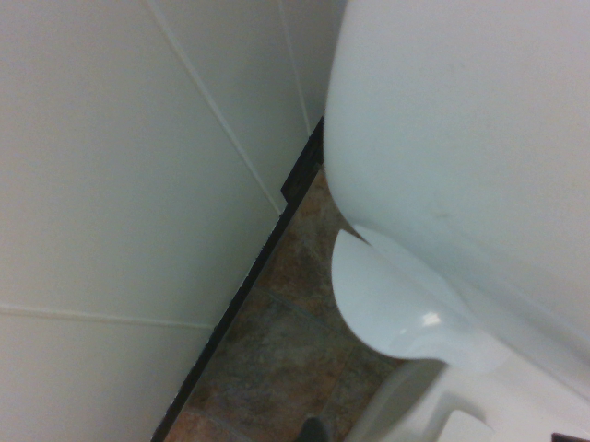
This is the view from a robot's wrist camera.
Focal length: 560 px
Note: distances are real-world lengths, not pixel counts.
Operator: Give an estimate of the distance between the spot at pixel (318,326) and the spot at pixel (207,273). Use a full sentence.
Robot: As the crow flies, the spot at pixel (318,326) to the spot at pixel (207,273) is 339 mm.
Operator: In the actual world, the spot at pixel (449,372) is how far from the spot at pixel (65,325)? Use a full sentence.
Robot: The straight-line distance between the spot at pixel (449,372) and the spot at pixel (65,325) is 317 mm.
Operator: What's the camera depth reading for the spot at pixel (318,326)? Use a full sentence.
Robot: In camera coordinates, the spot at pixel (318,326) has a depth of 931 mm.
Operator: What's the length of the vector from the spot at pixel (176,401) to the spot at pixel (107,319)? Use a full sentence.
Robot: The straight-line distance between the spot at pixel (176,401) and the spot at pixel (107,319) is 375 mm.
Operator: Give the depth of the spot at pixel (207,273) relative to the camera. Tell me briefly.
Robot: The spot at pixel (207,273) sits 645 mm from the camera.
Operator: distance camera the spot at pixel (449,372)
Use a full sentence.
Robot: The estimated depth of the spot at pixel (449,372) from the camera is 492 mm.
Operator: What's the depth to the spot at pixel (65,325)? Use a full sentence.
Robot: The estimated depth of the spot at pixel (65,325) from the camera is 402 mm.
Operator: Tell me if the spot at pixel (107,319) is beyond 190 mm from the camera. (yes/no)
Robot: yes
